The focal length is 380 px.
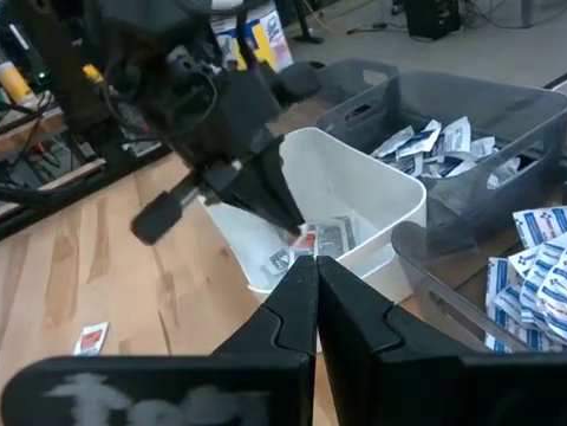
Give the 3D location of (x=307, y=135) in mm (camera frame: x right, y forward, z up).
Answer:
(25, 396, 80)

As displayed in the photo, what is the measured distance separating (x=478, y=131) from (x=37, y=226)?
687 millimetres

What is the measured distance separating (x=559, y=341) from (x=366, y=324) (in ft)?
0.671

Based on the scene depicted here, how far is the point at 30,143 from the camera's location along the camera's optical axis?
1545mm

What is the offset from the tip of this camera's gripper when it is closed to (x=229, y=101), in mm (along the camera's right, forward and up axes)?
(-44, 126, 86)

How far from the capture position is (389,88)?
438 mm

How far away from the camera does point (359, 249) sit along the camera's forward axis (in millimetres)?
236

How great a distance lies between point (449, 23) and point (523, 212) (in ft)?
11.617

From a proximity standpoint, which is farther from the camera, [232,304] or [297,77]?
[232,304]

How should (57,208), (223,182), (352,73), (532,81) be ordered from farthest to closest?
(532,81), (57,208), (352,73), (223,182)

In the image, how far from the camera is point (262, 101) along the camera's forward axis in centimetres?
24.6

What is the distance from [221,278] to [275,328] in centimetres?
32.8

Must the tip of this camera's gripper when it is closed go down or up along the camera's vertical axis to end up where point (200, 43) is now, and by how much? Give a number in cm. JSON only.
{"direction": "up", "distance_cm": 11.9}

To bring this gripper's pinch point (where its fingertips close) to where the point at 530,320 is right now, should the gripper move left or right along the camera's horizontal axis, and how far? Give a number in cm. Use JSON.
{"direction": "right", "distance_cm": 13.3}

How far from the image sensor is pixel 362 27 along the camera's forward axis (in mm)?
4164

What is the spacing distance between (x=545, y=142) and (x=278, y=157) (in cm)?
19.6

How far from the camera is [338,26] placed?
14.815ft

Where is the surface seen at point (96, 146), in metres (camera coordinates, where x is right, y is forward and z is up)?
(-0.326, 0.670, 0.116)

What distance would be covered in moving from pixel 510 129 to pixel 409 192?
0.448 feet

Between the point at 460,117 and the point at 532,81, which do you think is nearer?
the point at 460,117

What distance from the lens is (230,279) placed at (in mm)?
381

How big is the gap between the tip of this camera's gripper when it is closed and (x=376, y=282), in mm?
158

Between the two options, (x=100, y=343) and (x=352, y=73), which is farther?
(x=352, y=73)

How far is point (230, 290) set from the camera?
36.8cm

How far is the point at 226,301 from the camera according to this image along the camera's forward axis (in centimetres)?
35.8

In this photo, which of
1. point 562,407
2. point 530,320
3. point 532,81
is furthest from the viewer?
point 532,81

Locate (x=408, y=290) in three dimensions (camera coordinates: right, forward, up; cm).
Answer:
(9.0, 27.8, -5.6)
